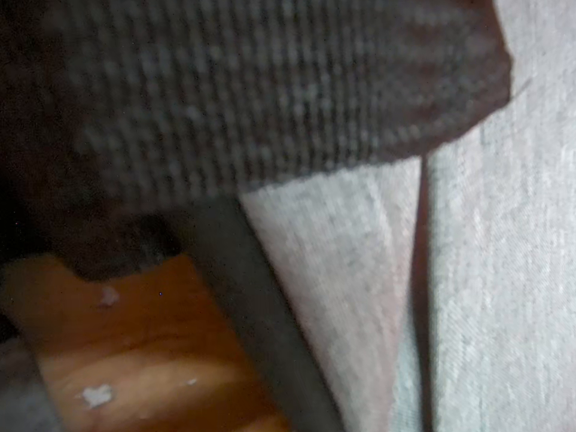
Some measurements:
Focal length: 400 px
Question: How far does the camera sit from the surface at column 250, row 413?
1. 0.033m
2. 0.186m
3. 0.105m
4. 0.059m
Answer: 3.

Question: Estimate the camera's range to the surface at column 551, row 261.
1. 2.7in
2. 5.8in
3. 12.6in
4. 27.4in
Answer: 2.

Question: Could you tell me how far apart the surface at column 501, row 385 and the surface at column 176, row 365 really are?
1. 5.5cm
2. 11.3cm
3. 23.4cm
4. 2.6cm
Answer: 2.

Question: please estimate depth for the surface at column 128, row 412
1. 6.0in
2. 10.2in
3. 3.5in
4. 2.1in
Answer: 3.

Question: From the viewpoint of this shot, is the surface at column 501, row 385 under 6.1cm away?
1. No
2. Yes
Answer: 1.

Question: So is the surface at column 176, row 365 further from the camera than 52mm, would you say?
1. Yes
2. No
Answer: 1.

